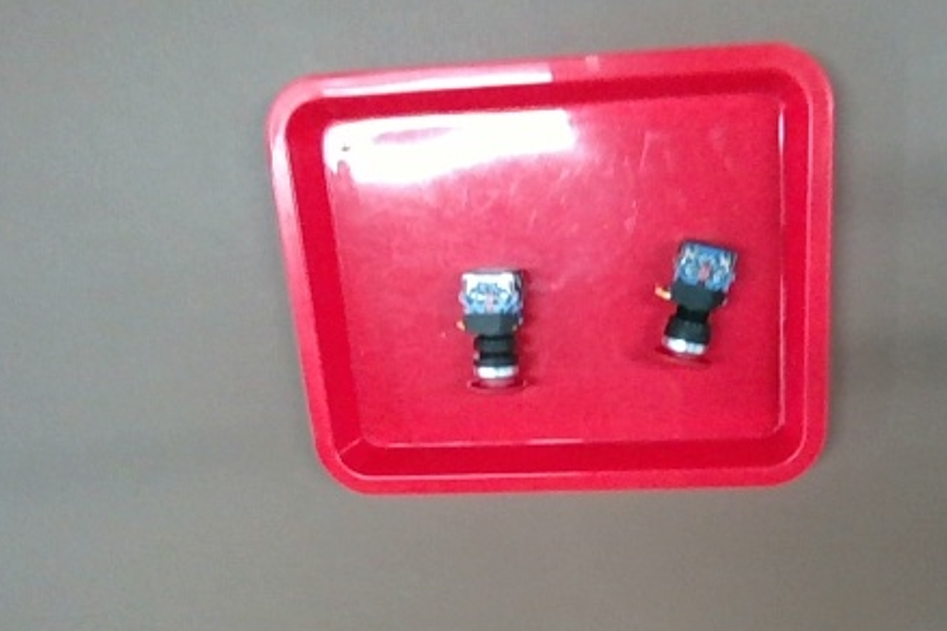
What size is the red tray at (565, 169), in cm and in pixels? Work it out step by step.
Real span: about 33.0 cm
Edges: (290, 285), (826, 261)
Apparent span = sqrt((826 - 290)^2 + (285 - 261)^2) = 537 px
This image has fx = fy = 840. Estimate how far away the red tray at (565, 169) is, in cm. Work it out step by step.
Depth = focal length * real span / apparent span = 840 * 33.0 / 537 = 51.6 cm
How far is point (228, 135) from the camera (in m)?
0.526
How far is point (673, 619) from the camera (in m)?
0.609
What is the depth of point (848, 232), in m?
0.520
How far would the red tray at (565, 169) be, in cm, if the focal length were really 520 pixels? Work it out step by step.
Depth = focal length * real span / apparent span = 520 * 33.0 / 537 = 32.0 cm
